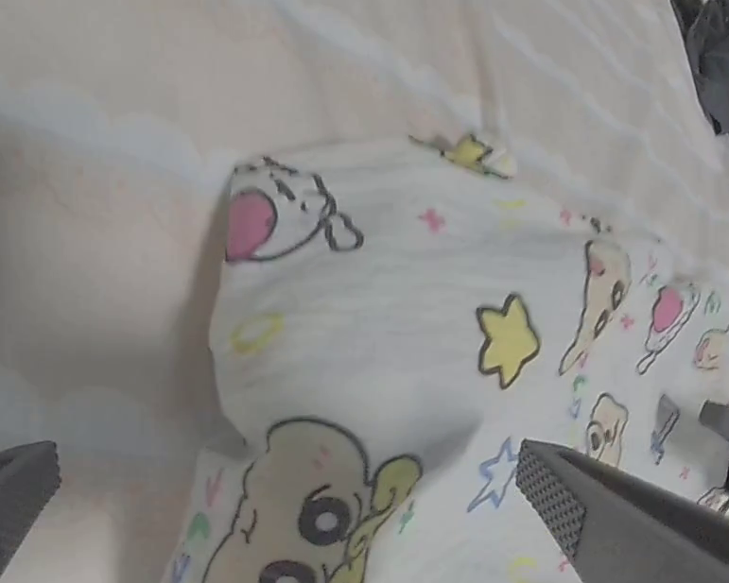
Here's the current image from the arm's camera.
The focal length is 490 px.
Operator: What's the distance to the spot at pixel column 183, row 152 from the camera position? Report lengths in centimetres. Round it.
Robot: 13 cm
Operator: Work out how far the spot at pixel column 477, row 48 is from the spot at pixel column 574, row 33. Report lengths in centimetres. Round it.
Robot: 15 cm
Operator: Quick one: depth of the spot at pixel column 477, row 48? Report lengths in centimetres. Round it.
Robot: 24 cm
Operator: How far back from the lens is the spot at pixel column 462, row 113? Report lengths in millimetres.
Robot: 222 mm
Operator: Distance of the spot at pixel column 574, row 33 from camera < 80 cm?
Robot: yes
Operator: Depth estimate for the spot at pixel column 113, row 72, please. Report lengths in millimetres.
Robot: 122 mm
